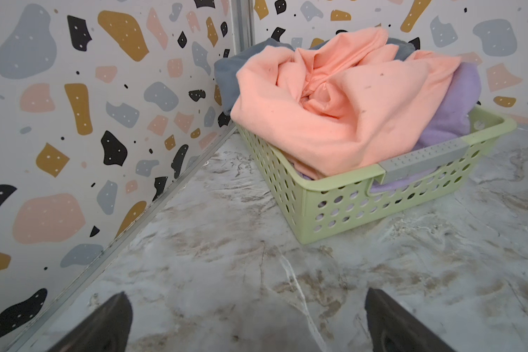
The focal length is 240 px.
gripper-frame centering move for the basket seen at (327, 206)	right: 6.5 cm / down: 2.4 cm
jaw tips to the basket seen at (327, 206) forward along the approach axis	9.8 cm
